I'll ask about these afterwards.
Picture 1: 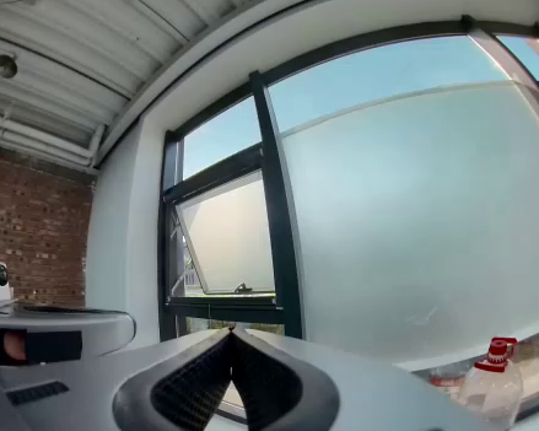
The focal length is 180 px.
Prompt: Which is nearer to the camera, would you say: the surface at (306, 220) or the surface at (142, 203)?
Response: surface at (306, 220)

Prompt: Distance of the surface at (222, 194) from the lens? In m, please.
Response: 1.235

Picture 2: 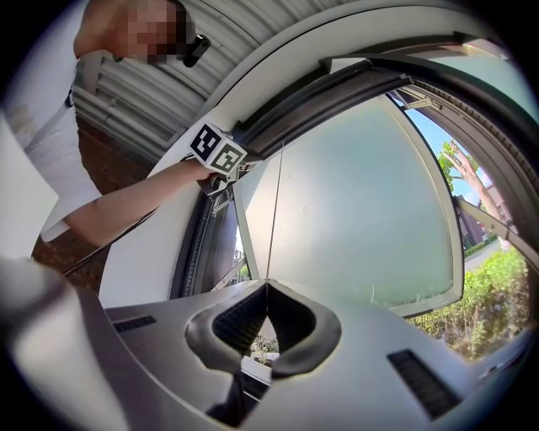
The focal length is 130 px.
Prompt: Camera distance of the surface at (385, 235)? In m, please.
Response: 0.307

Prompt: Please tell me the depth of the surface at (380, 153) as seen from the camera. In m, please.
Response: 0.312

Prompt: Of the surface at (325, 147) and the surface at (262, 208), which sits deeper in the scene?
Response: surface at (262, 208)

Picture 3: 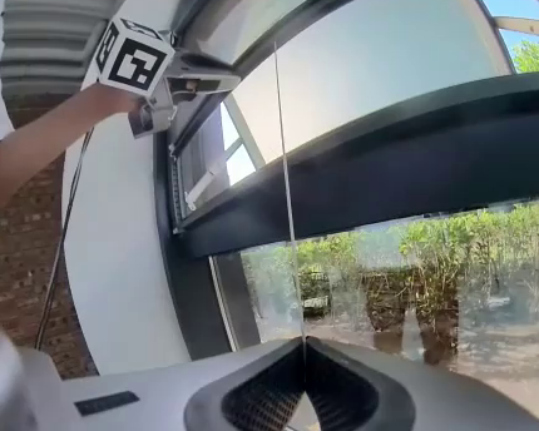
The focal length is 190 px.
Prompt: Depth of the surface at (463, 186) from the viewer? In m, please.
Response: 0.101

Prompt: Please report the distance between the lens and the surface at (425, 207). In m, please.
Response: 0.125

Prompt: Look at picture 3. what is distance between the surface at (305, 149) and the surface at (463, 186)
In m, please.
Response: 0.150

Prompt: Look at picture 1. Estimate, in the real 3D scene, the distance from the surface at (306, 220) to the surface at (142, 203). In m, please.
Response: 1.094

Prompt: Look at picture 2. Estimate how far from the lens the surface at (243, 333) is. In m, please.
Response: 0.072

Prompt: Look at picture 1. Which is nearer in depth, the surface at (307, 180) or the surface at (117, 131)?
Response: surface at (307, 180)

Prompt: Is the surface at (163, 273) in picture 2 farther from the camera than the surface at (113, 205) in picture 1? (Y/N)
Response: N.

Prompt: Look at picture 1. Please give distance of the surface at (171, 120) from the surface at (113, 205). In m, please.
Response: 0.897

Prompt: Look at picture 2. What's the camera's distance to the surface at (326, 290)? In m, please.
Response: 0.400

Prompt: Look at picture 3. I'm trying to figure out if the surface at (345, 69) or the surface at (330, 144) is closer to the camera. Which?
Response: surface at (330, 144)

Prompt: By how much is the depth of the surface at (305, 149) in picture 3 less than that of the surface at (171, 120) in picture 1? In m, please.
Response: 1.223

